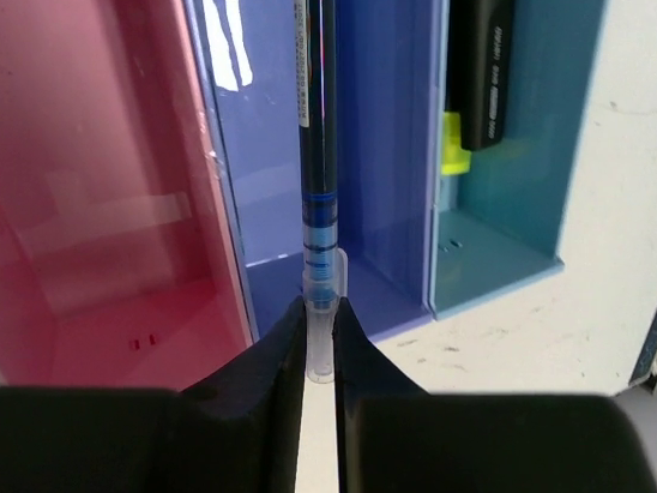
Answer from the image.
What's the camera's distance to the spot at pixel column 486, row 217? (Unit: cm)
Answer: approx. 25.9 centimeters
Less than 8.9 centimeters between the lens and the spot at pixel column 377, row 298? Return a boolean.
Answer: false
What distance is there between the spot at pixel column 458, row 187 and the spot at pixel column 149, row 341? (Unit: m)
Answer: approx. 0.182 meters
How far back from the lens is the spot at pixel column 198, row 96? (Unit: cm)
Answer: approx. 12.8 centimeters
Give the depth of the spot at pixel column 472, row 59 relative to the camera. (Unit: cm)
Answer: approx. 20.3 centimeters
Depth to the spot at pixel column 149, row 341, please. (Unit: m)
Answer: approx. 0.191 meters
